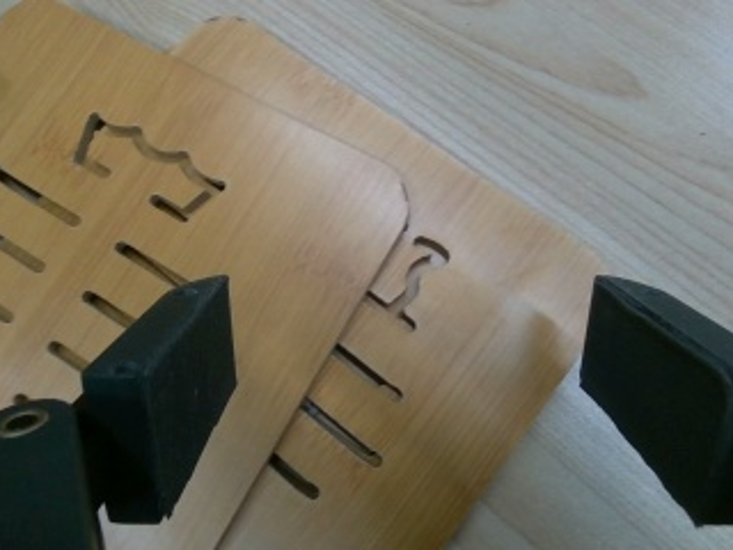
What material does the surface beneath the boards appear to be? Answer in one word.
Wood
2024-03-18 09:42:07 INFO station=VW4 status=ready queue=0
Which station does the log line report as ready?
The log line reports station VW4 as ready.
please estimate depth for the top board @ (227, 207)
About 13.3 cm
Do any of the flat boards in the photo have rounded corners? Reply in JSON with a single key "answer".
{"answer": "yes"}
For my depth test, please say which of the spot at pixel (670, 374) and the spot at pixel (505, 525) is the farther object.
The spot at pixel (505, 525)
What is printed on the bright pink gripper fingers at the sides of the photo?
The fingers are black, not pink.
